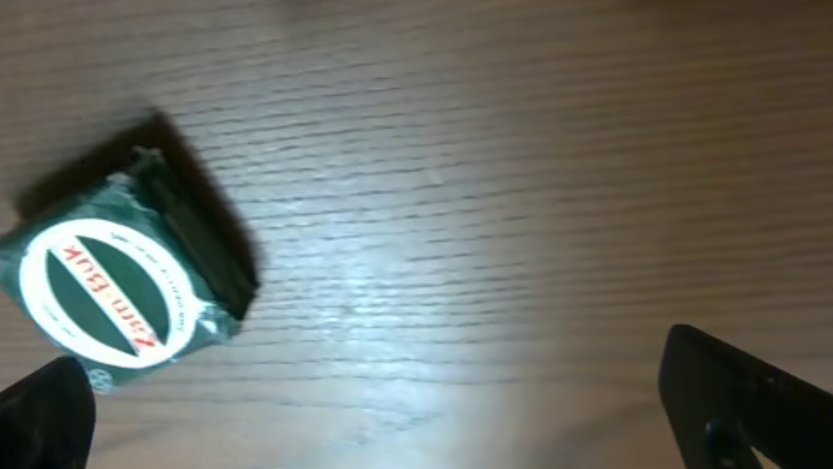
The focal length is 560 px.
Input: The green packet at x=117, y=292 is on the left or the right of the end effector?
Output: Left.
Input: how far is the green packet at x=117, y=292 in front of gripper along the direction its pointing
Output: 0.072m.
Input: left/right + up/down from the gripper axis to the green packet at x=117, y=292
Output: Left 0.076m, down 0.031m.
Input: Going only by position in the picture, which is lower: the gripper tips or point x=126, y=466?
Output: Point x=126, y=466.
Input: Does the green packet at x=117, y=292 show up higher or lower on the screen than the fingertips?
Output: Higher.
